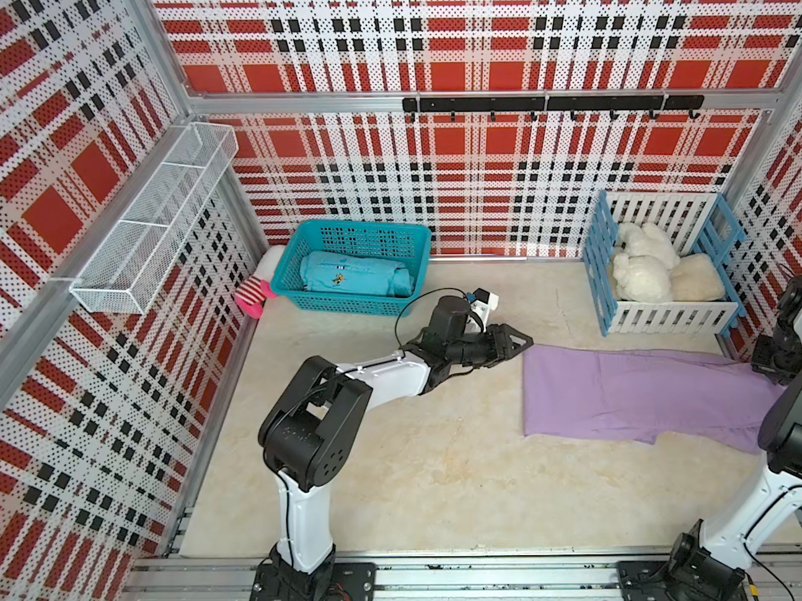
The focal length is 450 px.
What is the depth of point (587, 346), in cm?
107.9
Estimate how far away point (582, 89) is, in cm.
91.6
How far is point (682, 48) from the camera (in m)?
0.856
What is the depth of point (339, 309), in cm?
110.3
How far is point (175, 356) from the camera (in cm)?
89.8
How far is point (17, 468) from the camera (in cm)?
58.0
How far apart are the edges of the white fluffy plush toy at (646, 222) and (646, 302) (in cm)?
23.3
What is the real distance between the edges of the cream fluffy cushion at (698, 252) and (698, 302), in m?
0.137
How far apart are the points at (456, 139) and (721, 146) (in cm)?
59.5
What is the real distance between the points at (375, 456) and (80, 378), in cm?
49.5
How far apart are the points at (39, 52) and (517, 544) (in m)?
1.035
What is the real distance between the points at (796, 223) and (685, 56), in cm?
39.9
